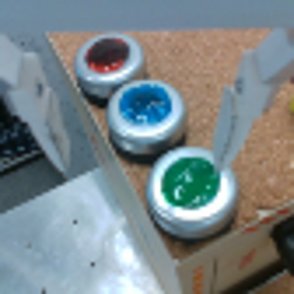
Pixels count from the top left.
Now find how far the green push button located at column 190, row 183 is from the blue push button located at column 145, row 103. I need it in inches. 3.3 in.
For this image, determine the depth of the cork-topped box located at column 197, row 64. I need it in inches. 15.1 in.
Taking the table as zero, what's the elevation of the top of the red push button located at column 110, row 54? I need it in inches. 18.9 in.
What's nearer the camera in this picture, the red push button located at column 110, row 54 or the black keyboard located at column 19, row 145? The red push button.
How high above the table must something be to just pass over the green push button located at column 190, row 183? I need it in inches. 18.7 in.
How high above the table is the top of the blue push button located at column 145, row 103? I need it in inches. 18.9 in.
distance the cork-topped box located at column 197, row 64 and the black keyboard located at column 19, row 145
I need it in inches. 59.0 in.
